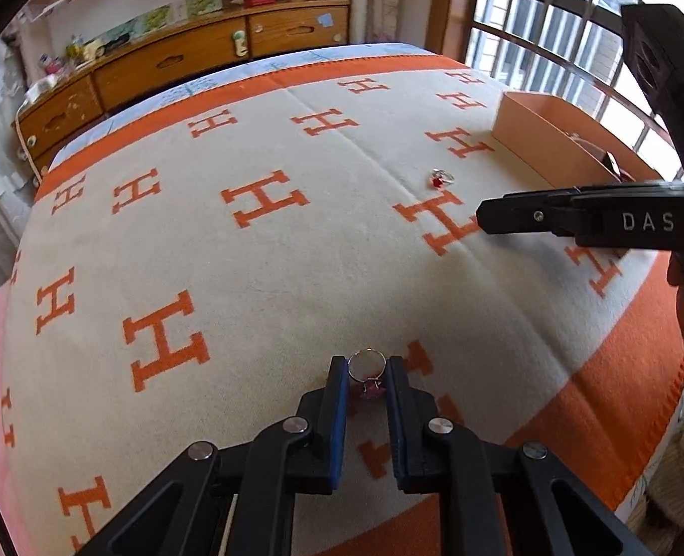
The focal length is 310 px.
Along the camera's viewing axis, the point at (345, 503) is 97 mm out.
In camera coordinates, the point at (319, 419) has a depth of 80 mm.
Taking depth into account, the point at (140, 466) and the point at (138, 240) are 142 mm apart.
